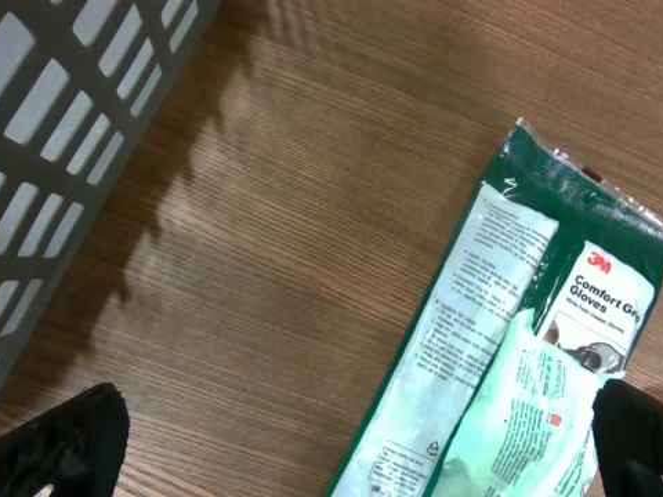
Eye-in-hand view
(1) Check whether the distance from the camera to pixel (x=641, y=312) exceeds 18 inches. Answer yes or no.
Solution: No
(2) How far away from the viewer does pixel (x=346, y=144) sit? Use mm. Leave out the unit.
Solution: 271
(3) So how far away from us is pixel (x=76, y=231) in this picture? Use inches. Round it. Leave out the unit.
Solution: 9
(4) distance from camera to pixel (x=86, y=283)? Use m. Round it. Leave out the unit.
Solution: 0.25
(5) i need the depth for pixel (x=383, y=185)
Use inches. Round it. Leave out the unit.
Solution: 11
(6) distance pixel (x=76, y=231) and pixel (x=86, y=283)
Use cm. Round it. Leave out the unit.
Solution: 4
